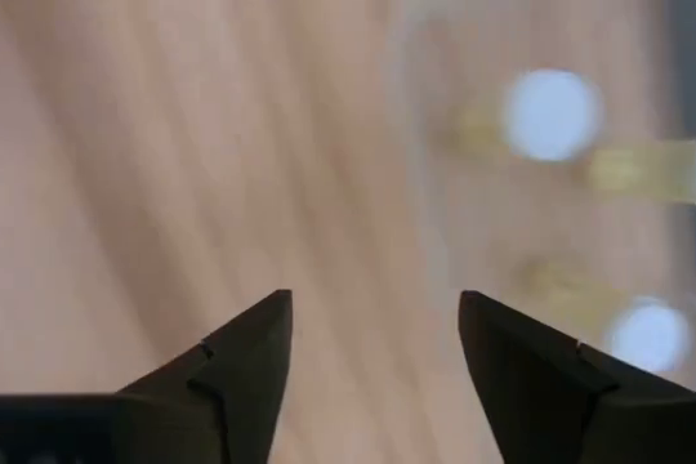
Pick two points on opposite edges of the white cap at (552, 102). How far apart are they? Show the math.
True size ~ 2.6 cm
Edge pixels: (552, 70), (552, 160)
Size in the image = 160 - 70 = 90 px
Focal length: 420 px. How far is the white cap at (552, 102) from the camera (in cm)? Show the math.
Depth = focal length * true size / size in the image = 420 * 2.6 / 90 = 12.1 cm
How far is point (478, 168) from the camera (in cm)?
19.4
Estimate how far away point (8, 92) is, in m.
0.172
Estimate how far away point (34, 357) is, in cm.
19.2
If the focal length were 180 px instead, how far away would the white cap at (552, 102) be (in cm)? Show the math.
Depth = focal length * true size / size in the image = 180 * 2.6 / 90 = 5.2 cm
